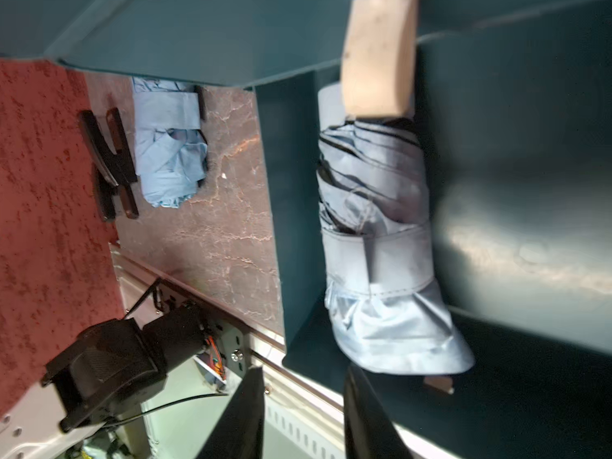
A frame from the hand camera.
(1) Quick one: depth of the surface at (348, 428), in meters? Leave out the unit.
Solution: 0.082
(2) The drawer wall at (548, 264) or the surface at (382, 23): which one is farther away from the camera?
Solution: drawer wall at (548, 264)
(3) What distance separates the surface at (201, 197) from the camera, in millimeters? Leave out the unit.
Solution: 316
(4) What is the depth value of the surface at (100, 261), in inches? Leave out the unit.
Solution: 21.5
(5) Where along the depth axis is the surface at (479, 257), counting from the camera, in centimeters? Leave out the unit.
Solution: 15.9
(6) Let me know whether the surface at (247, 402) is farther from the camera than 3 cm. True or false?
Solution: True.
